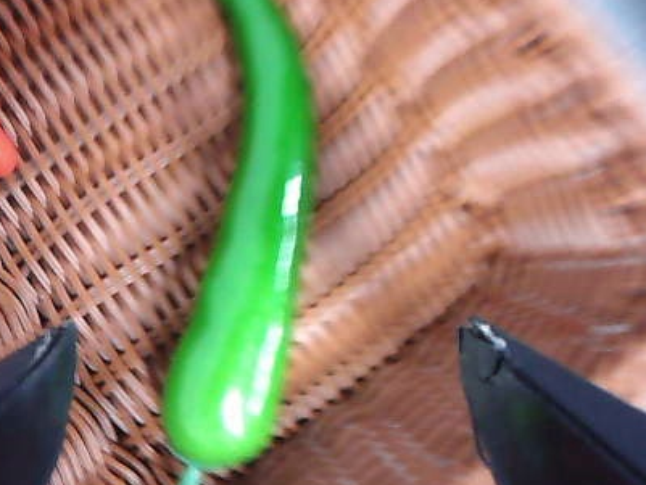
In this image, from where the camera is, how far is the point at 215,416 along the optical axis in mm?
192

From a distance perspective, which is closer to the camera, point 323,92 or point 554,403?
point 554,403

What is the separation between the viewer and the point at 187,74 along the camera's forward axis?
23.0 cm

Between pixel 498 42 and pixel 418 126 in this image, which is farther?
pixel 418 126

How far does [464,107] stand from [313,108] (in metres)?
0.047

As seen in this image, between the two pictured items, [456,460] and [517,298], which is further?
[517,298]

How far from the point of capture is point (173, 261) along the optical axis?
0.226 metres

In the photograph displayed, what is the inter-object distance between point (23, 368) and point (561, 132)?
0.508 feet

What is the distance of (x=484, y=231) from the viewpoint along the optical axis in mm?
240

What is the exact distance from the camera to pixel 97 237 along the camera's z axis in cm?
22.3

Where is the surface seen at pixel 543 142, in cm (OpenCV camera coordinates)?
(6.2, -2.8, 21.0)

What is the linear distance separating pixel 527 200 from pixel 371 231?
48mm

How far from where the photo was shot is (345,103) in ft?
0.776

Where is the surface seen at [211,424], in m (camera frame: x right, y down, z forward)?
(-0.029, 0.047, 0.192)

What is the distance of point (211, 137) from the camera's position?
231mm

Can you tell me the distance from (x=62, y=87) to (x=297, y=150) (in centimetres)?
8.0

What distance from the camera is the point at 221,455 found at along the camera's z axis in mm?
195
